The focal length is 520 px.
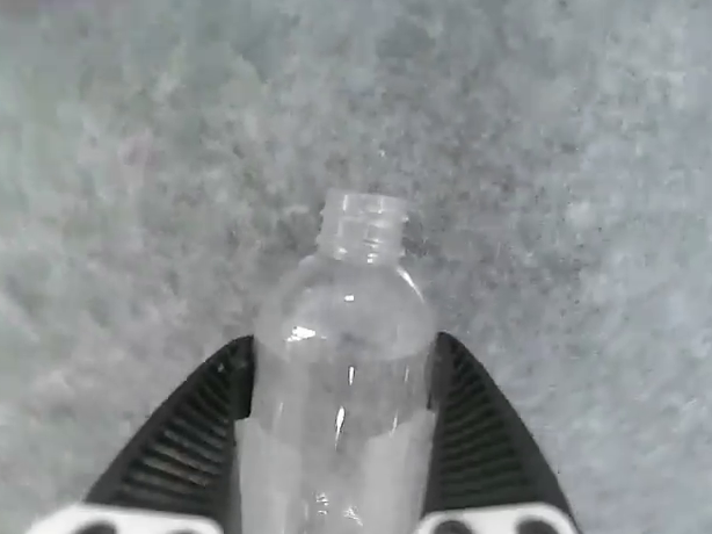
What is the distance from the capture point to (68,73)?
0.137 metres

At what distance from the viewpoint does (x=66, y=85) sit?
137 mm

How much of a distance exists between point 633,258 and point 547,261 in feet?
0.091

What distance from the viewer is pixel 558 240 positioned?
0.516ft

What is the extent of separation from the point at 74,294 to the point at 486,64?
13.0 cm

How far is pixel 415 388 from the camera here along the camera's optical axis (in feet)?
0.461

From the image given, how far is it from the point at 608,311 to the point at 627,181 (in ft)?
0.131

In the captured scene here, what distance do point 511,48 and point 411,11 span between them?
3.1 centimetres

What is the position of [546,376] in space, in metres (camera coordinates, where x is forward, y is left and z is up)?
(0.161, -0.059, -0.034)

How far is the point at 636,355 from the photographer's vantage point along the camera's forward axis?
0.164 meters

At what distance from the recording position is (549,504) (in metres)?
0.080

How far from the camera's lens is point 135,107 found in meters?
0.140

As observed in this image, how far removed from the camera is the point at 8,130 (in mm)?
136

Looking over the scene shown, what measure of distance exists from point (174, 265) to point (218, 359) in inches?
1.46

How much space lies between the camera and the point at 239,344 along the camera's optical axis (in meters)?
0.125

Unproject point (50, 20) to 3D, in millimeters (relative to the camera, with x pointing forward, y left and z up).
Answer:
(136, 79, 63)

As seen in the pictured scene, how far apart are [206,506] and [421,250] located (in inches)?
3.60

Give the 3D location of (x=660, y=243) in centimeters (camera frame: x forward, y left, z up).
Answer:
(16.1, -9.4, 0.7)
